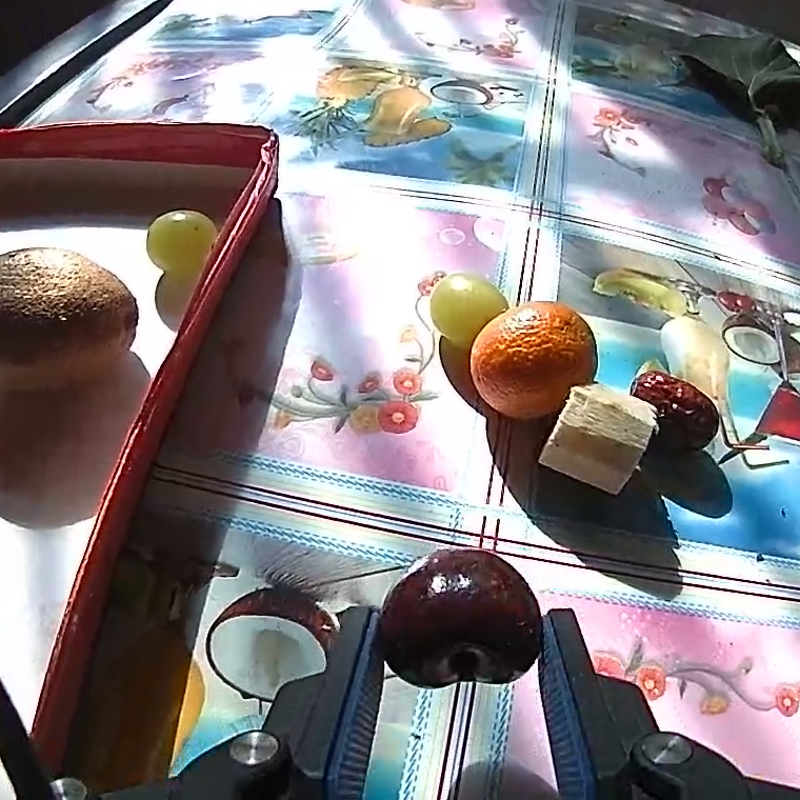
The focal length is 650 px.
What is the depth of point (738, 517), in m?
0.188
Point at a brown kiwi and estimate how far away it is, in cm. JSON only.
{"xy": [44, 316], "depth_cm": 15.4}
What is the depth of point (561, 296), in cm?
23.0
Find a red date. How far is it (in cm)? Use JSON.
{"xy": [676, 407], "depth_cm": 18.4}
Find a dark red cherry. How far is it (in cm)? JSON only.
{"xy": [460, 613], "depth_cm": 11.2}
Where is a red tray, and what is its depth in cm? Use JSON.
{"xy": [195, 337], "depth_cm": 17.1}
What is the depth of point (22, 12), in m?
0.845
